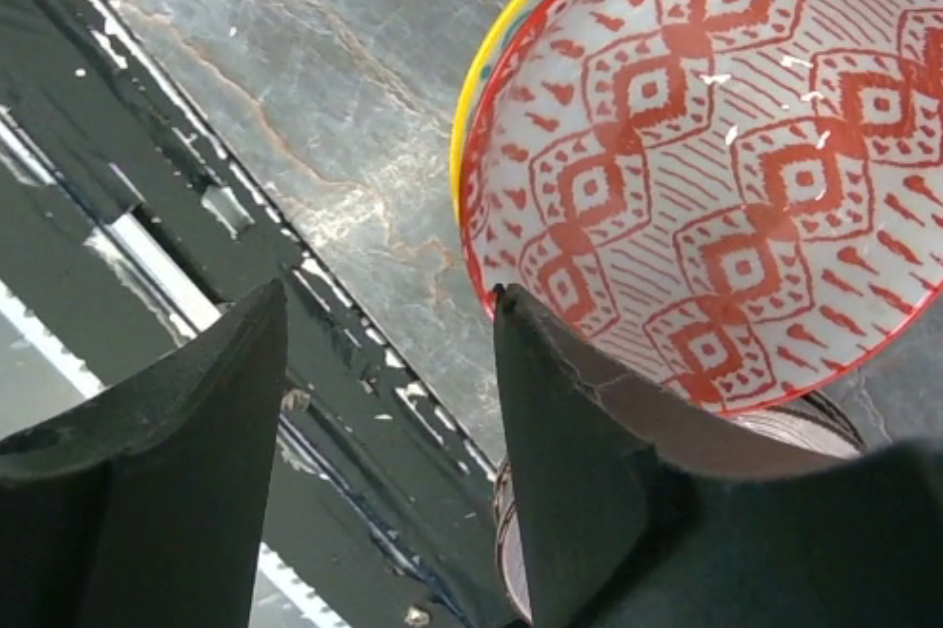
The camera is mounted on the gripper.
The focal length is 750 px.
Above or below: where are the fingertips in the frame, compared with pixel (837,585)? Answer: In the frame, the fingertips are above pixel (837,585).
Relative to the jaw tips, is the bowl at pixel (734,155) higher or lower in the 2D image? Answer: In the 2D image, the bowl at pixel (734,155) appears higher than the jaw tips.
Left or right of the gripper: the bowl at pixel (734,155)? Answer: Relative to the end effector, the bowl at pixel (734,155) falls on the right.
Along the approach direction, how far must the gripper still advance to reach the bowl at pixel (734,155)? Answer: The forward offset of the bowl at pixel (734,155) from the gripper's fingertips along the approach axis is 2.4 in.
